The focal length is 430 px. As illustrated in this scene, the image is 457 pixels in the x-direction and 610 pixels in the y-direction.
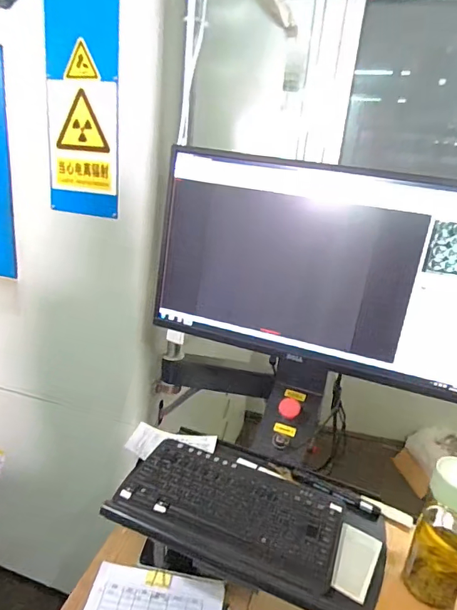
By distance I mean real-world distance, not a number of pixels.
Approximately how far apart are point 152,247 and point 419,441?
67.66 inches

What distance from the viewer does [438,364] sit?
661 mm

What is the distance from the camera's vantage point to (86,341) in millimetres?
1337

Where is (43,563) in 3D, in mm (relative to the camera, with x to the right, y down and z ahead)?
(-594, 832, 1379)

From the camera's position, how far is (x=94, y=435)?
1.43 meters

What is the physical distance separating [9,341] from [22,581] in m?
0.82

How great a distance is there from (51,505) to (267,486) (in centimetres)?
102.5

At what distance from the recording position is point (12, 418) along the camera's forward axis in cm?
124.9

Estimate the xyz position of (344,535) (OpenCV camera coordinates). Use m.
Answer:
(0.164, 0.325, 0.605)

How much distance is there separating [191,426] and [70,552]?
1.834 feet

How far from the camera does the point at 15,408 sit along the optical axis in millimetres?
1242

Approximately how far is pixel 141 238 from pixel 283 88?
1.14 m

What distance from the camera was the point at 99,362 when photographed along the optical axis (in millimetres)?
1409

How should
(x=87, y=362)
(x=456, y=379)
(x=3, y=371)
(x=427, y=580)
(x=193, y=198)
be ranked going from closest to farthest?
(x=427, y=580)
(x=456, y=379)
(x=193, y=198)
(x=3, y=371)
(x=87, y=362)

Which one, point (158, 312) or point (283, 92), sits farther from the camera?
point (283, 92)

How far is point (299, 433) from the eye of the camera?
79.8 cm

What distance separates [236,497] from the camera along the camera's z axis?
644mm

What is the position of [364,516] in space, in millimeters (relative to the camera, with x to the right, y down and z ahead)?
(206, 320, 650)

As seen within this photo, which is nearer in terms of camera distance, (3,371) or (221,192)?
(221,192)

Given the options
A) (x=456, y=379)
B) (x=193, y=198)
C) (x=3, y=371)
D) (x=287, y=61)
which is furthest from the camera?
(x=287, y=61)

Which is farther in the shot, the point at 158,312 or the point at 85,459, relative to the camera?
the point at 85,459

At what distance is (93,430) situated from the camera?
1.42 meters

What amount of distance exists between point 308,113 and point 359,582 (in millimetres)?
1692
